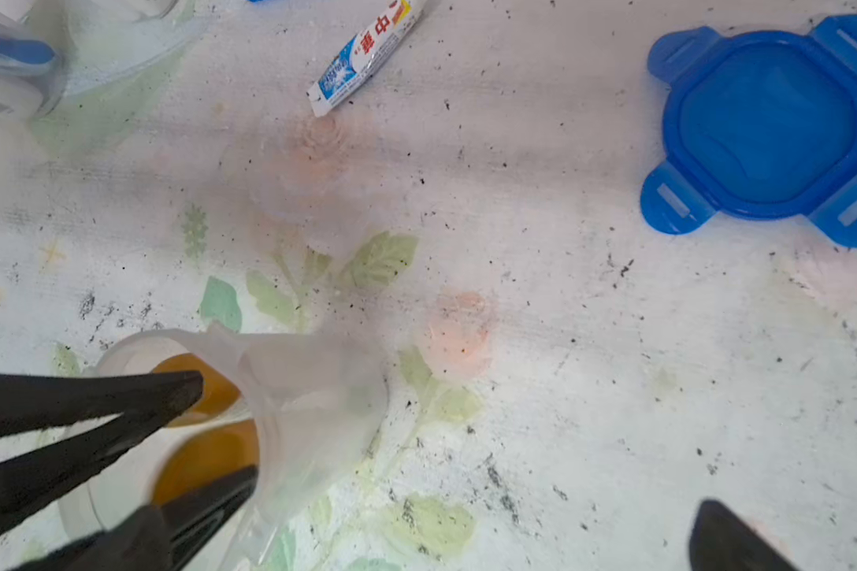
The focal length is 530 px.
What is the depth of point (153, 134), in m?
0.40
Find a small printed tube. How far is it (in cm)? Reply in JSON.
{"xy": [372, 46], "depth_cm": 33.0}
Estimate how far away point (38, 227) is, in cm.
42.6
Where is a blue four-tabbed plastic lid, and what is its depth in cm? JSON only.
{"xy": [766, 109], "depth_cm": 25.3}
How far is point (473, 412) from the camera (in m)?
0.28
